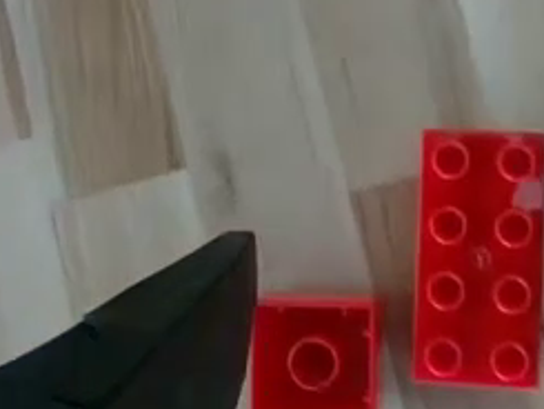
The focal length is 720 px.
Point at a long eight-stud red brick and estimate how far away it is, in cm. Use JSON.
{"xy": [480, 256], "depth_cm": 17.7}
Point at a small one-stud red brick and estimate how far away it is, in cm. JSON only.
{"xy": [316, 365], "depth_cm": 18.1}
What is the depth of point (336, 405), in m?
0.180
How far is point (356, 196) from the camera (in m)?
0.202
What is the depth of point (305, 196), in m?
0.203
